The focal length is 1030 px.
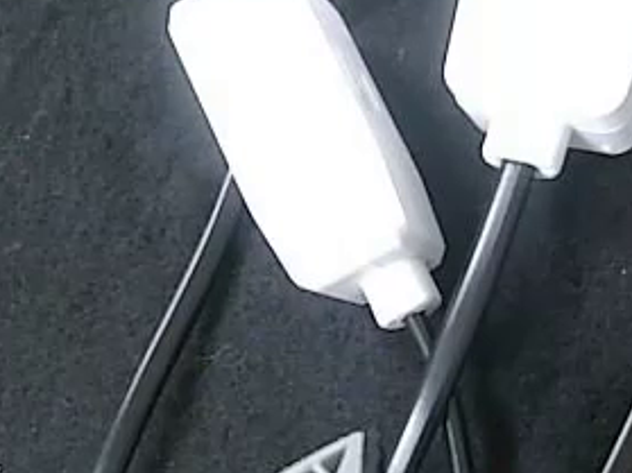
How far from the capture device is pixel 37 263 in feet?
0.658

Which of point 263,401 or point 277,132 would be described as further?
point 263,401

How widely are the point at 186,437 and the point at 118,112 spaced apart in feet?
0.213

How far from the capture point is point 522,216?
16.1 cm

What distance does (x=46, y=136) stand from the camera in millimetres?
208

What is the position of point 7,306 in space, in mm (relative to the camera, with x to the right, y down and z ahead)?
(-57, 13, 201)

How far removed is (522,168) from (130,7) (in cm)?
9.5

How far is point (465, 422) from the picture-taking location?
0.155 metres

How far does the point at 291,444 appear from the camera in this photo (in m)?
0.167

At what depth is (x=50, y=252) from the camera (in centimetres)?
20.0

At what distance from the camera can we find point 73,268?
0.645 ft

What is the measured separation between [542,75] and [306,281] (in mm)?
45

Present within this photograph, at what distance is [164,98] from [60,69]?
0.087 feet

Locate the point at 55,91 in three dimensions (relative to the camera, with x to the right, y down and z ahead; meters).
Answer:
(-0.050, -0.028, 0.210)

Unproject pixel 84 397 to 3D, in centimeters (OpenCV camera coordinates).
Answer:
(-4.1, 2.9, 18.8)

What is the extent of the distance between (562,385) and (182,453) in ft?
0.217

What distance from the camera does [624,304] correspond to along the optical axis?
150 millimetres

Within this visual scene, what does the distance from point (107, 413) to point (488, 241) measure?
3.06 inches

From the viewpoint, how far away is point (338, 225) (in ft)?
0.479
